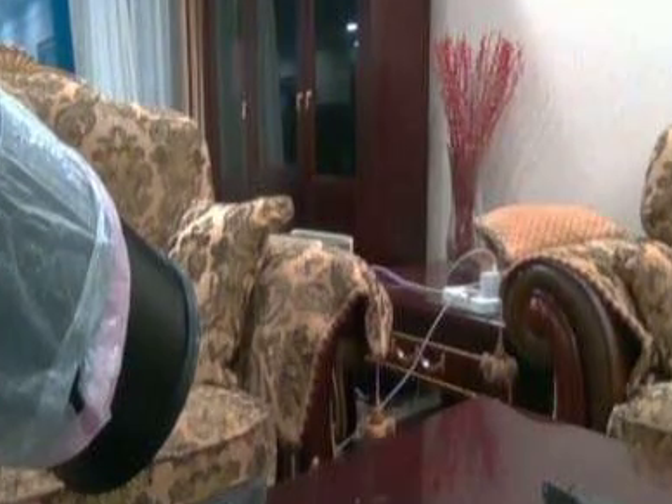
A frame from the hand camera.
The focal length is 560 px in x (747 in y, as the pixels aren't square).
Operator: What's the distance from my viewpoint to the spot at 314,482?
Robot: 71.1 centimetres
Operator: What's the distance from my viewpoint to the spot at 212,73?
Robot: 358.4 centimetres
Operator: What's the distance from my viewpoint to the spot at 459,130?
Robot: 237.1 centimetres
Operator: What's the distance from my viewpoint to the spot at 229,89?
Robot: 343.0 centimetres
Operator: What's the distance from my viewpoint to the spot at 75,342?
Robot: 48.4 centimetres
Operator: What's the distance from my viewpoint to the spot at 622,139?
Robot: 204.7 centimetres
